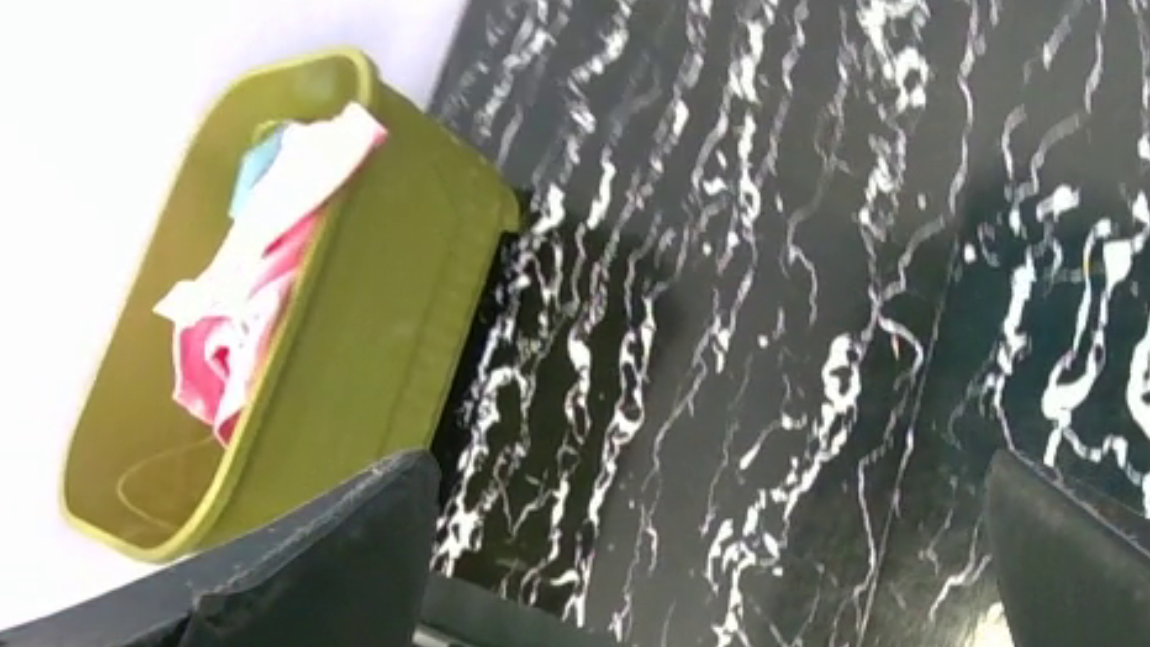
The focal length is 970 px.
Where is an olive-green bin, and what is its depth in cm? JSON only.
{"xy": [366, 351], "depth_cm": 67.0}
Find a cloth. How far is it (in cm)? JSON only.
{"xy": [228, 309], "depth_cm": 63.8}
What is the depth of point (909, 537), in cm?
49.8
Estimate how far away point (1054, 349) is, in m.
0.486
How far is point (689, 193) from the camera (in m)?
0.680
